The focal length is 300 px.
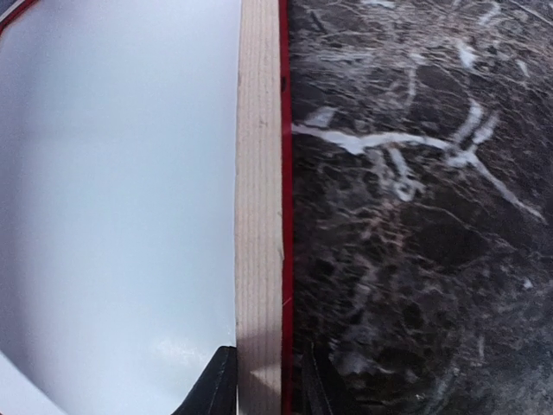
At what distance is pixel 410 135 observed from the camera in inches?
4.02

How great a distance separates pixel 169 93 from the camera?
0.126 meters

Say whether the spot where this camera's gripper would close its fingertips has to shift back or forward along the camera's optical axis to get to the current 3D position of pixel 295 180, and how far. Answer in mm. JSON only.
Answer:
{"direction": "forward", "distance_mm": 18}

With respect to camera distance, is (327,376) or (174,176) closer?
(327,376)

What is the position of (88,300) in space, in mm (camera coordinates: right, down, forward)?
(-93, 47, 128)

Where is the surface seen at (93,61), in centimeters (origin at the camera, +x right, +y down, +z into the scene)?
(-10.7, -9.0, 14.5)

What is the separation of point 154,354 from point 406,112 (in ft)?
0.491

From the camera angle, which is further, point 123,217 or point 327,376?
point 123,217

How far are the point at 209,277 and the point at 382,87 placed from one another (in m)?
0.102

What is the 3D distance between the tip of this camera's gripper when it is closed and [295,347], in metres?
0.015

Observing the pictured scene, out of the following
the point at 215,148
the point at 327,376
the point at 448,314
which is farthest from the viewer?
the point at 215,148

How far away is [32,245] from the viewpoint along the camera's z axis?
14.3 centimetres

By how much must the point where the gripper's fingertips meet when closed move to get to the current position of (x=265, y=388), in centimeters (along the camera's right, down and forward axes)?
(-0.2, 1.4, 0.1)

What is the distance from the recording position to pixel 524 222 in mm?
87

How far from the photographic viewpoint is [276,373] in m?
0.094

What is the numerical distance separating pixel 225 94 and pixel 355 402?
0.119 meters

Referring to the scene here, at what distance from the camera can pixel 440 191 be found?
3.84 inches

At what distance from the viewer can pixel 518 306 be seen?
0.276 feet

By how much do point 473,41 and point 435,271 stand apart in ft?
0.341

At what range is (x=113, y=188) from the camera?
129 millimetres

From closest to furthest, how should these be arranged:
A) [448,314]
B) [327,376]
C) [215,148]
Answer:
[327,376] < [448,314] < [215,148]

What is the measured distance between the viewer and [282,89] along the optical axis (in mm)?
110

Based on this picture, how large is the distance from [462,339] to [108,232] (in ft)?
0.527

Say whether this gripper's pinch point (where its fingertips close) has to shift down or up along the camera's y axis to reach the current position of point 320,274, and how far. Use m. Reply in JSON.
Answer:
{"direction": "up", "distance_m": 0.028}

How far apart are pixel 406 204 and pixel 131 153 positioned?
12.1 cm

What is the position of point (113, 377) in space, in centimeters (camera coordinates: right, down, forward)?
(-8.1, 8.8, 12.2)

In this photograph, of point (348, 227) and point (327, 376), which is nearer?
point (327, 376)
